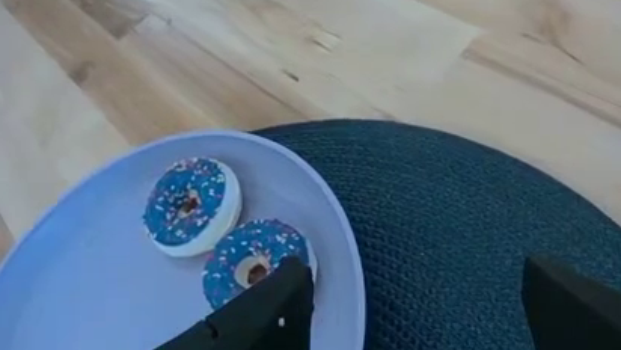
Operator: depth of pixel (484, 293)
No need to be exact.
Robot: approx. 180 millimetres
Operator: From pixel (484, 293), how far is pixel (142, 261)? No need to be exact.
Robot: approx. 164 millimetres
Operator: Has pixel (142, 261) got more than 500 millimetres of space between it and the camera?
Robot: no
Operator: How far from pixel (189, 89) is pixel (587, 294)? No need to be exact.
Robot: approx. 279 millimetres
Operator: distance camera pixel (605, 8)
No need to be exact.
Robot: approx. 229 millimetres
Operator: Work out which of pixel (189, 89) and pixel (587, 294) is closer to the camera.
Robot: pixel (587, 294)
